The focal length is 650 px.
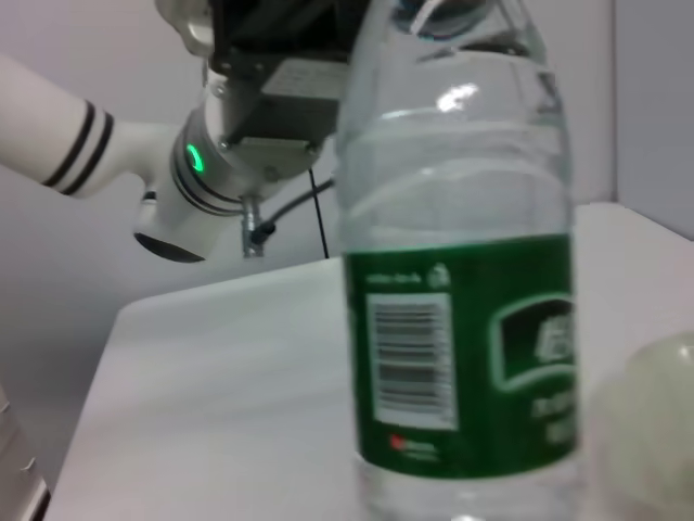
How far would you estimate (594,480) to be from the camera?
1.301ft

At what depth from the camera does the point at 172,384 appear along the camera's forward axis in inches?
22.42

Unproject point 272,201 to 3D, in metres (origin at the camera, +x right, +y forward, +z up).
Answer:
(-0.095, 0.766, 0.071)

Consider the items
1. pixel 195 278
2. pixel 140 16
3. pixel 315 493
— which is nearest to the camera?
pixel 315 493

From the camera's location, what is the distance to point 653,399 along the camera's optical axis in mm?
397

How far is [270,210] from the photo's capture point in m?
0.769

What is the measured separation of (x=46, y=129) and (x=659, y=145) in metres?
0.608

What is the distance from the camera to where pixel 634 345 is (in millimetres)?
520

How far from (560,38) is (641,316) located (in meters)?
0.334

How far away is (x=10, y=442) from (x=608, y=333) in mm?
1498

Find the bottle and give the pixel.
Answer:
(461, 327)

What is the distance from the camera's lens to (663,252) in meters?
0.663

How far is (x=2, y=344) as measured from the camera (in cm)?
75.1

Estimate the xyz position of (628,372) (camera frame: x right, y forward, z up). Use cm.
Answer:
(16.6, 40.2, -6.7)

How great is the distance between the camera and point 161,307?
2.365ft

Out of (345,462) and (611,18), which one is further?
(611,18)

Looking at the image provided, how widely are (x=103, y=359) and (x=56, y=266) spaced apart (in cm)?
15.3

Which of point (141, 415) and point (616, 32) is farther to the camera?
point (616, 32)
